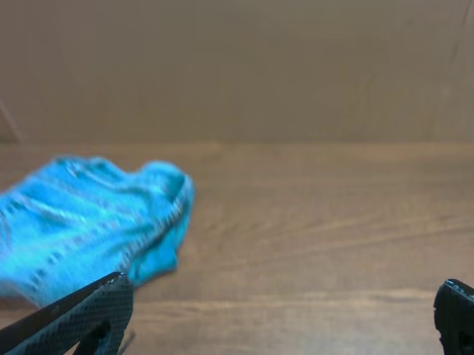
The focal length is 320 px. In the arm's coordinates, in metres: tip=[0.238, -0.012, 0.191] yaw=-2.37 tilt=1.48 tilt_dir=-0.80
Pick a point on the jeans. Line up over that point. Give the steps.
Jeans: pixel (89, 221)
Where the gripper would land: below the image
Gap right in the image ≈ -0.206 m
Gap up in the image ≈ 0.204 m
Image right, in the arm's axes = (cos(yaw), sin(yaw)) = (cos(-2.37), sin(-2.37)) = (-0.717, -0.697)
Image up, in the arm's axes = (-sin(yaw), cos(yaw)) = (0.697, -0.717)
Move = gap right * image right + gap up * image up = -0.206 * (-0.717, -0.697) + 0.204 * (0.697, -0.717) = (0.290, -0.003) m
Target = tip + move = (0.238, -0.012) + (0.290, -0.003) = (0.528, -0.015) m
Distance to move = sqrt(0.290^2 + (-0.003)^2) = 0.290 m
Lined up before the move (within 0.02 m)? 0.290 >= 0.02, so no
